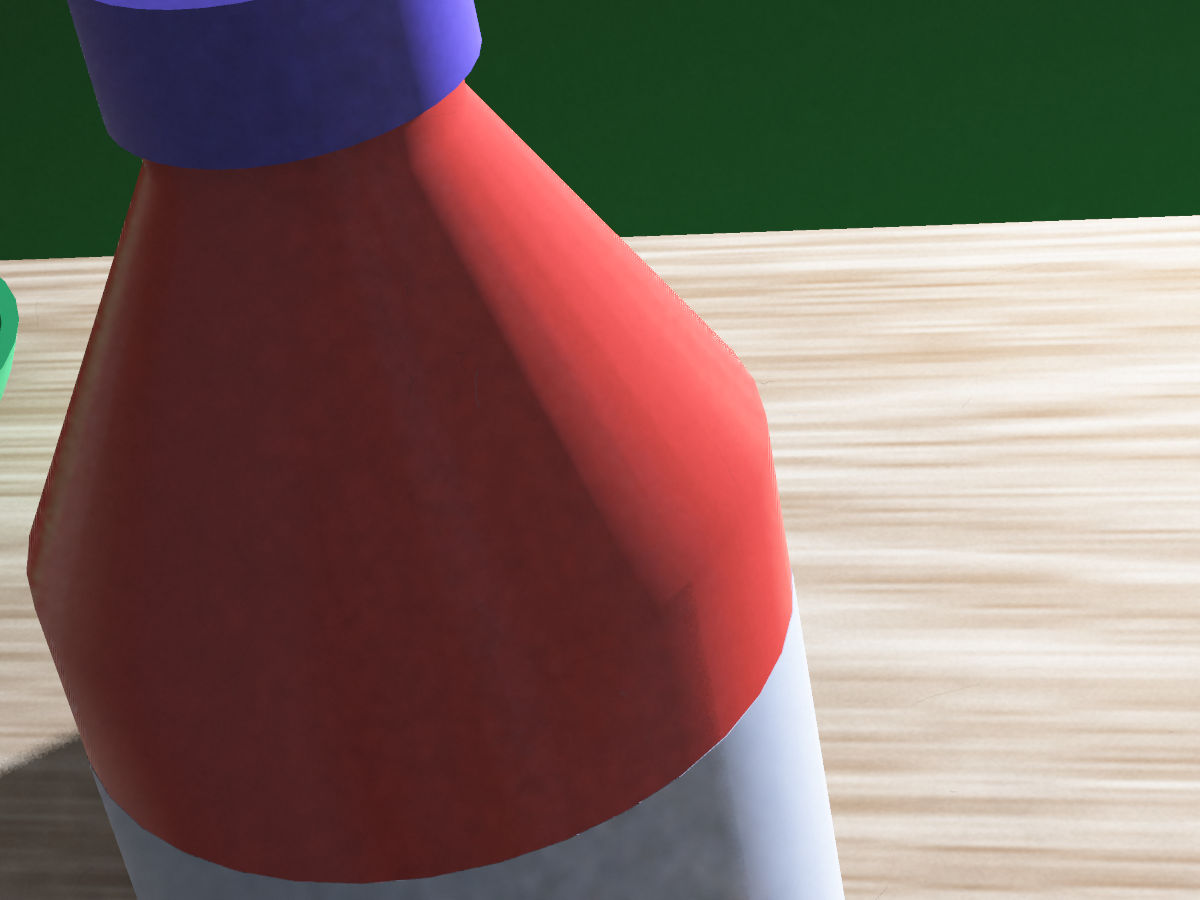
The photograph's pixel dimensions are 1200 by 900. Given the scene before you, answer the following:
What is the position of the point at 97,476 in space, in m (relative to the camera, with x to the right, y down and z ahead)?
(-0.040, 0.002, 0.218)

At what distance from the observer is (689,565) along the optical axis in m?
0.22

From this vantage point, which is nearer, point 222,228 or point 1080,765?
point 222,228

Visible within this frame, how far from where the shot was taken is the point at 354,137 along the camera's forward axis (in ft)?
0.66

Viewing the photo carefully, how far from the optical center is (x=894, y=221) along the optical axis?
2725mm

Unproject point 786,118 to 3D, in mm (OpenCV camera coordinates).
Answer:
(200, -355, 2940)

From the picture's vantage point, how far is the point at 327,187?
0.20 meters

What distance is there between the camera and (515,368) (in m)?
0.21

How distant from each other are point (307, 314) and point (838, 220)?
8.404 feet

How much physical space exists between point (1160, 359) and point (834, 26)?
270.7cm

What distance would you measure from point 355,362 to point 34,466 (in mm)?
275

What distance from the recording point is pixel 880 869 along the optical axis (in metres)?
0.35

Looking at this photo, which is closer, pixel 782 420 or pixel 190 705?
pixel 190 705

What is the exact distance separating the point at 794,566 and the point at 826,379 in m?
0.05

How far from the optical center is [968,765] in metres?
0.37

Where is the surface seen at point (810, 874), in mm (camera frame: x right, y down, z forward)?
(19, 38, 245)

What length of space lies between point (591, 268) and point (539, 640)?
1.20 inches

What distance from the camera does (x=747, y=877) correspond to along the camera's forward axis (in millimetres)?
234

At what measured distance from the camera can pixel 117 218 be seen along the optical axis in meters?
3.01

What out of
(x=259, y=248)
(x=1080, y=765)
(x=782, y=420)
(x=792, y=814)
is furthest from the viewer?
(x=782, y=420)

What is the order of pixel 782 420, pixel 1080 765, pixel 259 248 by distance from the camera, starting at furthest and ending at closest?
pixel 782 420, pixel 1080 765, pixel 259 248

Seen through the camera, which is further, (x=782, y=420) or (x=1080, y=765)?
(x=782, y=420)

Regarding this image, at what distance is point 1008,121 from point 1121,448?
248.0cm
